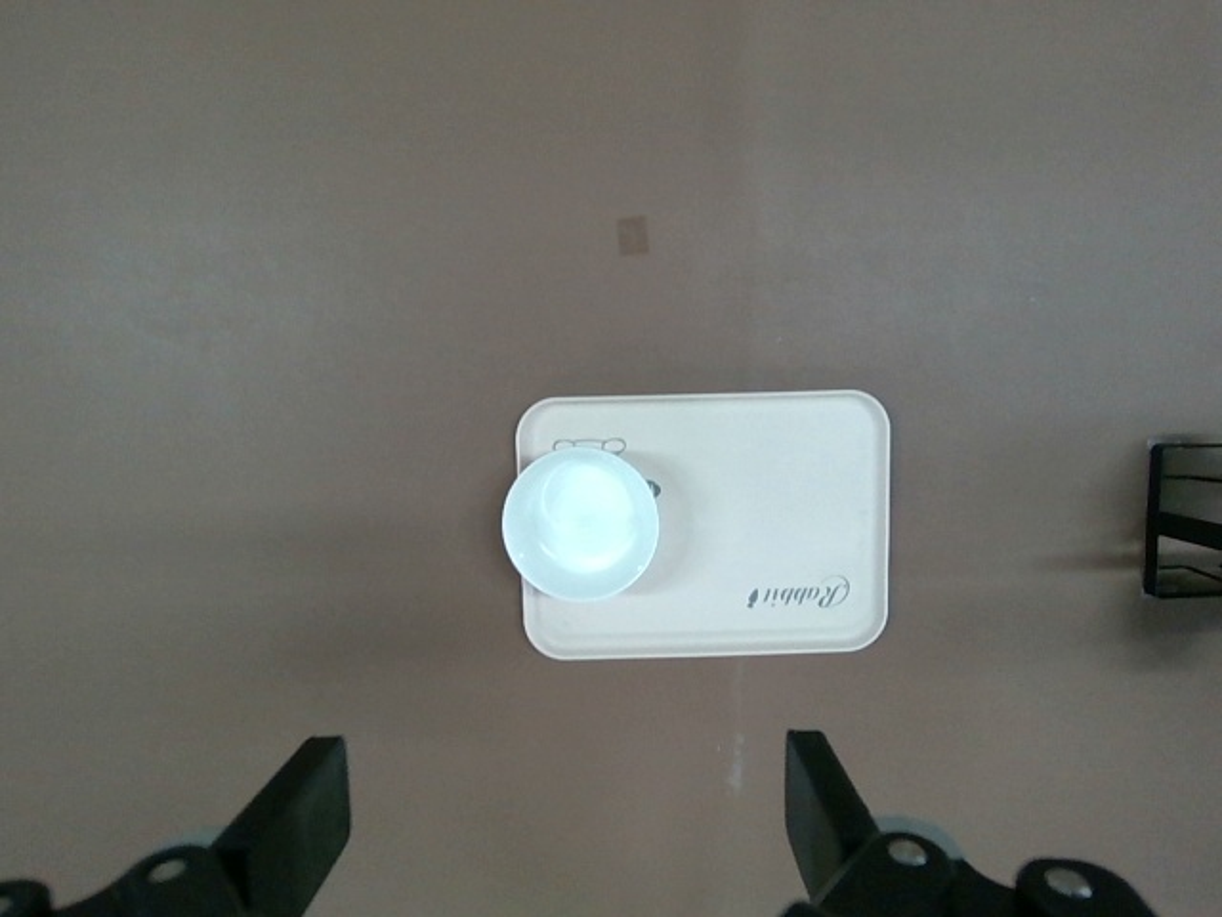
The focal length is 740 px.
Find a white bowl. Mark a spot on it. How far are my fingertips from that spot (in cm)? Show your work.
Where the fingertips would meet: pixel (570, 746), depth ≈ 16.4 cm
White bowl: pixel (579, 524), depth ≈ 60.2 cm
Ahead = object depth - fingertip depth = 60.2 - 16.4 = 43.8 cm
Right of the fingertips ≈ -2.0 cm
Down from the fingertips ≈ -1.6 cm
Distance = √(ahead² + right² + down²) = √(43.8² + (-2.0)² + (-1.6)²) = 43.9 cm
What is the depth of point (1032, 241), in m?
0.595
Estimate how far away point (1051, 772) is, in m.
0.644
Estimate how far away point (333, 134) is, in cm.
58.6
